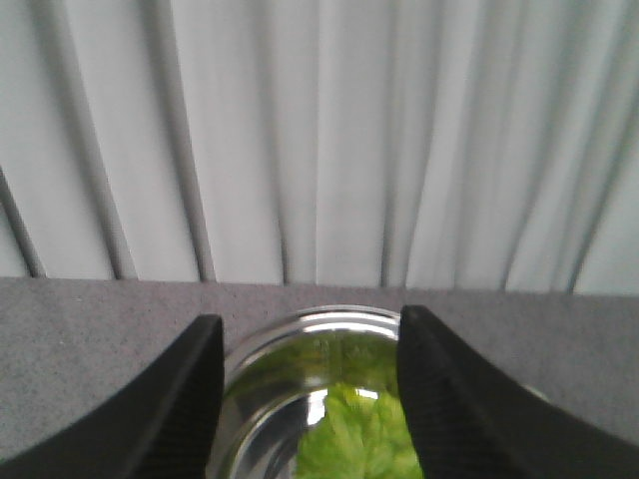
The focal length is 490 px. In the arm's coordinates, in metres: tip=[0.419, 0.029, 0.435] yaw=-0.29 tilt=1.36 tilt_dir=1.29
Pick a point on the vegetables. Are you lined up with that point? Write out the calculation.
Vegetables: at (354, 439)
Going straight down, the gripper lands: below the image
Gap right in the image ≈ 0.028 m
Gap up in the image ≈ 0.151 m
Image right, in the arm's axes = (cos(yaw), sin(yaw)) = (cos(-0.29), sin(-0.29)) = (0.958, -0.286)
Image up, in the arm's axes = (-sin(yaw), cos(yaw)) = (0.286, 0.958)
Move = gap right · image right + gap up · image up = 0.028 · (0.958, -0.286) + 0.151 · (0.286, 0.958) = (0.070, 0.137) m
New position = tip + move = (0.419, 0.029) + (0.070, 0.137) = (0.489, 0.166) m
Distance to move = √(0.070² + 0.137²) = 0.154 m
Lined up (within 0.02 m)? 0.154 ≥ 0.02, so no
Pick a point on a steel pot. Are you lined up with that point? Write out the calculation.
Steel pot: at (271, 409)
Going straight down, the gripper lands: below the image
Gap right in the image ≈ -0.041 m
Gap up in the image ≈ 0.183 m
Image right, in the arm's axes = (cos(yaw), sin(yaw)) = (cos(-0.29), sin(-0.29)) = (0.958, -0.286)
Image up, in the arm's axes = (-sin(yaw), cos(yaw)) = (0.286, 0.958)
Move = gap right · image right + gap up · image up = -0.041 · (0.958, -0.286) + 0.183 · (0.286, 0.958) = (0.013, 0.187) m
New position = tip + move = (0.419, 0.029) + (0.013, 0.187) = (0.432, 0.216) m
Distance to move = √(0.013² + 0.187²) = 0.187 m
Lined up (within 0.02 m)? 0.187 ≥ 0.02, so no
